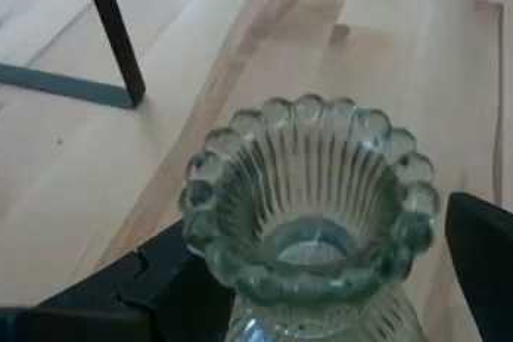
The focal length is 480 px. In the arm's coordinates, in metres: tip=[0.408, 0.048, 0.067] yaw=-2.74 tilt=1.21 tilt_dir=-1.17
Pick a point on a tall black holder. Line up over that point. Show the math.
Tall black holder: at (124, 96)
Spot straight below the gripper: (335, 331)
Error right in the picture ≈ -0.094 m
Error up in the picture ≈ 0.108 m
Picture right, in the arm's axes = (cos(yaw), sin(yaw)) = (cos(-2.74), sin(-2.74)) = (-0.920, -0.391)
Picture up, in the arm's axes = (-sin(yaw), cos(yaw)) = (0.391, -0.920)
Move = error right · picture right + error up · picture up = -0.094 · (-0.920, -0.391) + 0.108 · (0.391, -0.920) = (0.129, -0.063) m
Goal = tip + move = (0.408, 0.048) + (0.129, -0.063) = (0.537, -0.015) m
Distance to move = √(0.129² + (-0.063)²) = 0.144 m
Lined up to begin with (within 0.02 m)? 0.144 ≥ 0.02, so no
